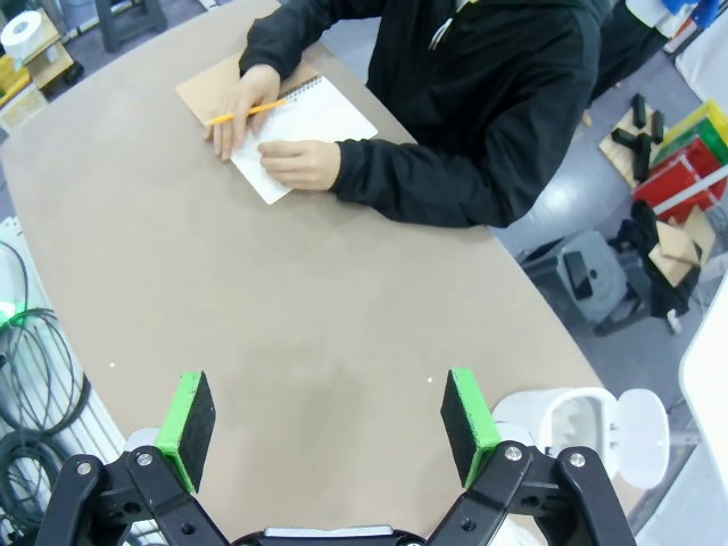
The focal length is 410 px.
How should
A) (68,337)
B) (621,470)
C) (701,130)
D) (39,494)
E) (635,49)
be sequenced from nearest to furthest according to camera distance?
(621,470) < (68,337) < (39,494) < (635,49) < (701,130)

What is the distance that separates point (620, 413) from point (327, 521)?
389 millimetres

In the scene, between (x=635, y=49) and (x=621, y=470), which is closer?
(x=621, y=470)

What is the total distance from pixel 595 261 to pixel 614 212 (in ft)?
2.795

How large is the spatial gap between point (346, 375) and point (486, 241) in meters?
0.286

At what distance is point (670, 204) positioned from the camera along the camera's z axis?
1571 millimetres

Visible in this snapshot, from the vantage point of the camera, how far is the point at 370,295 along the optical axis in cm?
55.3

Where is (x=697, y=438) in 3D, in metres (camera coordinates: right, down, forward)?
(0.837, 0.391, 0.746)

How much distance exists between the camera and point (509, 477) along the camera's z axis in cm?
8.6

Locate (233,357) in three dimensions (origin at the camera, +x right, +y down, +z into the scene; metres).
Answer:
(-0.166, 0.095, 0.503)

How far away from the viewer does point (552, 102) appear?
471mm

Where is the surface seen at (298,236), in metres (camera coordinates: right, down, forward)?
(-0.090, -0.064, 0.556)

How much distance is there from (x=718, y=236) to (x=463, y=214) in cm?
207.3

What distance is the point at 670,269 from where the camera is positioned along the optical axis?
116.6 cm

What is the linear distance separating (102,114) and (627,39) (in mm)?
1783

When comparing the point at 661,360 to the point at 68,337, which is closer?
the point at 68,337

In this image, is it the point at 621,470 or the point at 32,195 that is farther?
the point at 32,195

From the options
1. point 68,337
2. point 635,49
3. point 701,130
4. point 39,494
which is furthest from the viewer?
point 701,130

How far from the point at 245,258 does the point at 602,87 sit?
1.850 meters

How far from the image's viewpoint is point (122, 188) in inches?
20.89

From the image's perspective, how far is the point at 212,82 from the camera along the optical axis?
59.5 cm

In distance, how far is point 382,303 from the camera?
0.553m

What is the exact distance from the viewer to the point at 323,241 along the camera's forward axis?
1.839 feet
